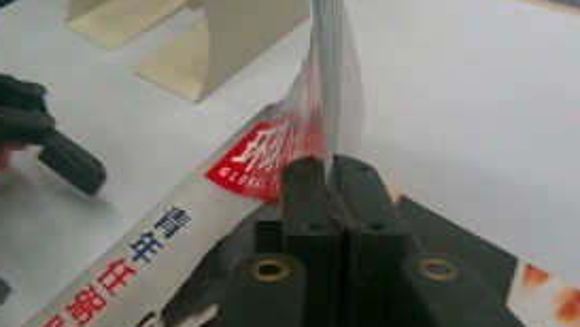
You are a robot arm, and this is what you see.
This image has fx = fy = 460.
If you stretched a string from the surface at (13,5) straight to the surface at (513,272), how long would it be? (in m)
The distance is about 0.540m.
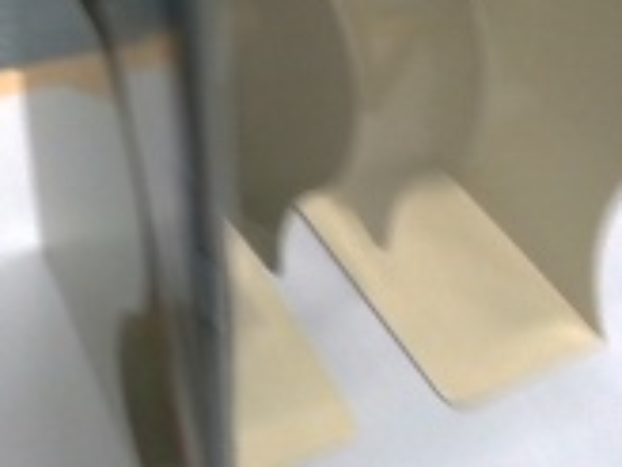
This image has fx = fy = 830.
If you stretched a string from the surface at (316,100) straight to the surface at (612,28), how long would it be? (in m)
The distance is about 0.127m.
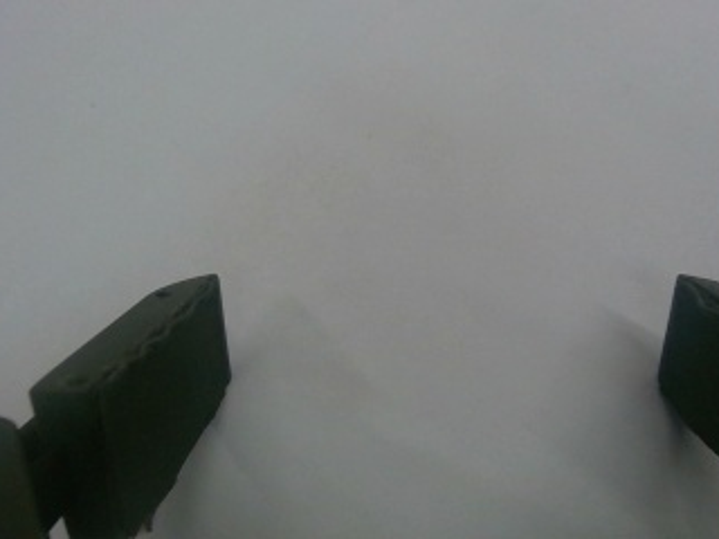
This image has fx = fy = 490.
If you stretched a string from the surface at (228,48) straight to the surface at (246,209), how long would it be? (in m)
The distance is about 0.058m.
